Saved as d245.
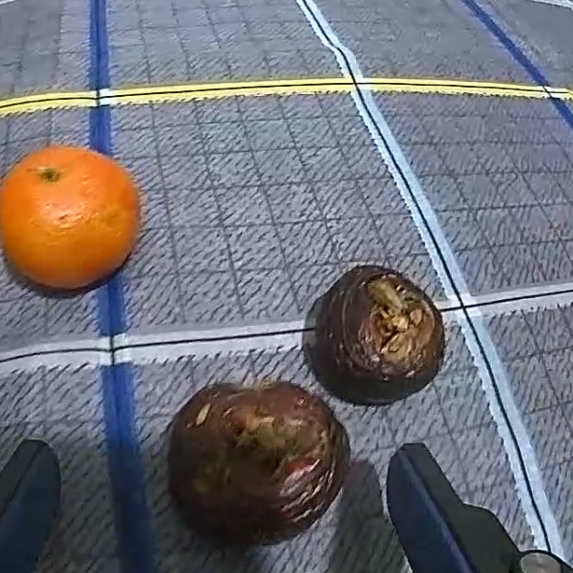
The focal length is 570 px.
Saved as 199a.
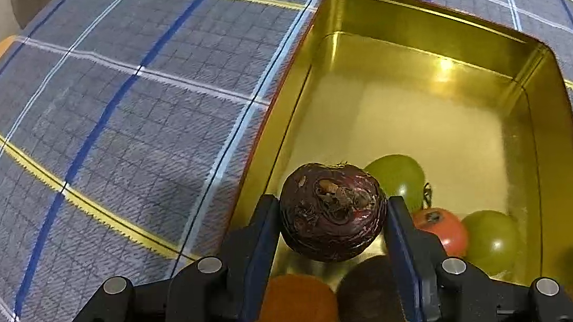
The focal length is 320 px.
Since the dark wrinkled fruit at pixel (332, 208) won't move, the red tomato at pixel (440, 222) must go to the left in the image to meet it.
